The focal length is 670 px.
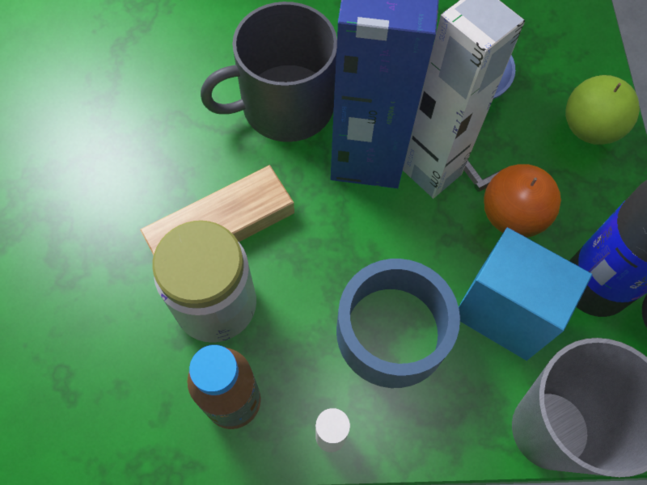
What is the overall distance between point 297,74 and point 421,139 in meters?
0.17

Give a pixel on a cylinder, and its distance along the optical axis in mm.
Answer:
[331, 430], 470 mm

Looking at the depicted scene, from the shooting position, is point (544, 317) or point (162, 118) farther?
point (162, 118)

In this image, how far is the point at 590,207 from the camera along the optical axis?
0.61 metres

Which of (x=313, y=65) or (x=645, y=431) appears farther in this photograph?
(x=313, y=65)

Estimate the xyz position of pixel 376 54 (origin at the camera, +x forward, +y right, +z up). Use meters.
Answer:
(0.448, 0.035, 0.126)

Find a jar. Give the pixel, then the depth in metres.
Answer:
[205,280], 0.468 metres

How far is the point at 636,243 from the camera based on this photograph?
1.495 ft

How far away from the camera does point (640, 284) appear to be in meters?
0.49

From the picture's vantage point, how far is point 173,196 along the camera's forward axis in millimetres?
607

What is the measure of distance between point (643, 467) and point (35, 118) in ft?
1.91

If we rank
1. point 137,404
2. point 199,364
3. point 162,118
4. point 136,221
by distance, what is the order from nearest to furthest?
point 199,364 < point 137,404 < point 136,221 < point 162,118

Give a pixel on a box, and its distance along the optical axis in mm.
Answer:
(459,89), 470 mm

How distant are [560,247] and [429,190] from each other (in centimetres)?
12.6

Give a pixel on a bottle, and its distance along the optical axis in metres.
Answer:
(224, 386), 0.425 metres

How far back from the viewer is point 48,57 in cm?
66.7

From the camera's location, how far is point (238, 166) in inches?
24.42

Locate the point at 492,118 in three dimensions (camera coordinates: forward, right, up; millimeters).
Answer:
(645, 163, 120)

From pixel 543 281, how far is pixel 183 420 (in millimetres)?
295

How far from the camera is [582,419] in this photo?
0.53m

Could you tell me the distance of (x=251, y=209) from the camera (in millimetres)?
577
